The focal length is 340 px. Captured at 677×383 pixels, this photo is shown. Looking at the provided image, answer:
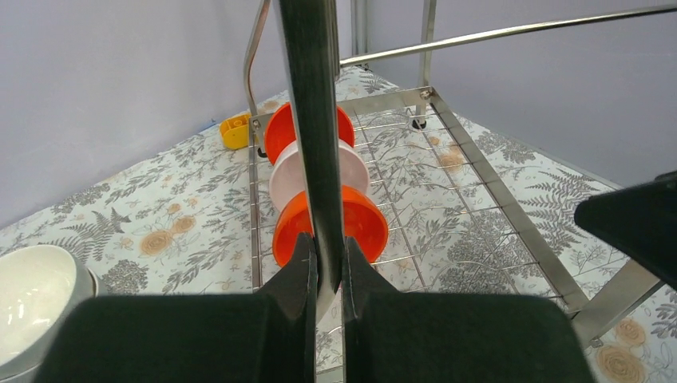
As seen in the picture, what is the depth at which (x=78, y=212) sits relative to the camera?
49.5 centimetres

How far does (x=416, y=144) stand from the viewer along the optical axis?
21.67 inches

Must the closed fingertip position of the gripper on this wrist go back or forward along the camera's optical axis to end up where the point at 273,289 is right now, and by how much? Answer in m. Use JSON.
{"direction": "back", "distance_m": 0.063}

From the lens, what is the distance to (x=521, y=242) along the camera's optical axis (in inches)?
16.32

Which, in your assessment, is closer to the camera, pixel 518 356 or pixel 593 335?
pixel 518 356

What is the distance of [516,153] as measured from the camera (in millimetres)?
522

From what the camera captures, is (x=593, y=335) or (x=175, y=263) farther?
(x=175, y=263)

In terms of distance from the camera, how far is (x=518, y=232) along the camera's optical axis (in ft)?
1.379

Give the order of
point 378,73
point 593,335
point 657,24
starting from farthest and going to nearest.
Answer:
point 378,73
point 657,24
point 593,335

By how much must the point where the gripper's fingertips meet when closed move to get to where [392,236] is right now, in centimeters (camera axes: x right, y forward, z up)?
(6.8, 28.4, -3.3)

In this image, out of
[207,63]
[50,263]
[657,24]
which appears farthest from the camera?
[207,63]

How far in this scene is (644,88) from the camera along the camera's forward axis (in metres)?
0.438

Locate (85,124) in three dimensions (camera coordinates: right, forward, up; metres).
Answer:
(-0.367, 0.488, 0.102)

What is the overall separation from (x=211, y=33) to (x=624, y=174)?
665mm

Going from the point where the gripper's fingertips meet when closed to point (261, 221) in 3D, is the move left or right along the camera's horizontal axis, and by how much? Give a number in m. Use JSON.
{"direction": "left", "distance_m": 0.103}

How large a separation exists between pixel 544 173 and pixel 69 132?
680mm

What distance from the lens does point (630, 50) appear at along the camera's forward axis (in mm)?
429

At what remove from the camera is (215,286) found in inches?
15.81

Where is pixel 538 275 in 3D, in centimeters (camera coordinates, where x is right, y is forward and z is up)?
(22.4, 38.4, -9.1)

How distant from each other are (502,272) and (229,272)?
319 mm

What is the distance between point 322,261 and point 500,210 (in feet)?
1.308

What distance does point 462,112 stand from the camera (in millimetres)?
660

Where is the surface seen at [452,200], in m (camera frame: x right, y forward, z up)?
(0.152, 0.467, -0.007)

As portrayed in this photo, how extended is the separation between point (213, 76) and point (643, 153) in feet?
2.179

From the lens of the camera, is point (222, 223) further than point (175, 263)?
Yes

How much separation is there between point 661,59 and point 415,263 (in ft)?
1.274

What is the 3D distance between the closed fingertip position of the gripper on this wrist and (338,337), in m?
0.239
